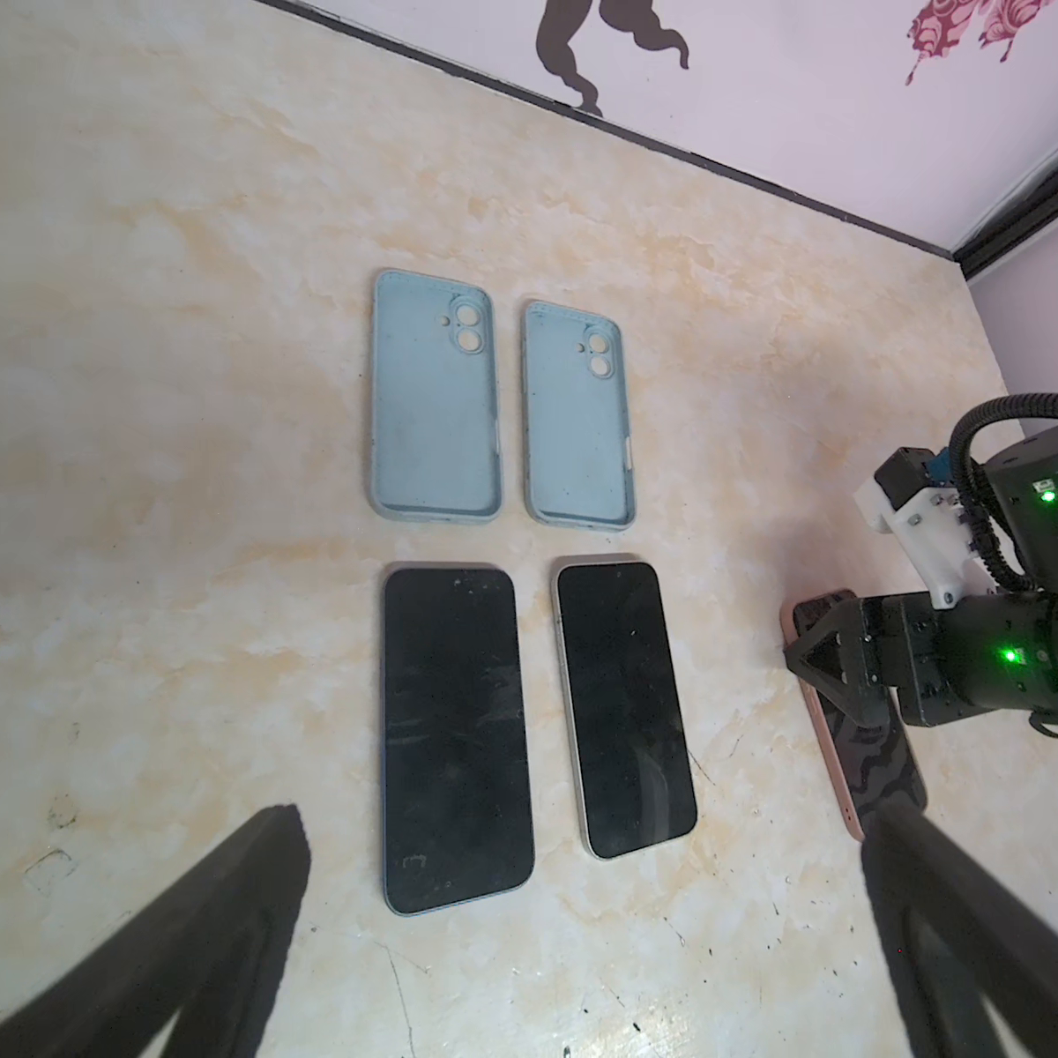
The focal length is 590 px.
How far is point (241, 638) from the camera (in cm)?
27.2
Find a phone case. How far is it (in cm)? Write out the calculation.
Position in the image: (434, 343)
Endpoints: (434, 519), (440, 279)
Apparent size = sqrt((440 - 434)^2 + (519 - 279)^2) = 240 px
True size: about 15.2 cm
Depth = focal length * true size / apparent size = 590 * 15.2 / 240 = 37.4 cm
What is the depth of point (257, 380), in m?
0.314
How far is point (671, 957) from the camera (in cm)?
30.9
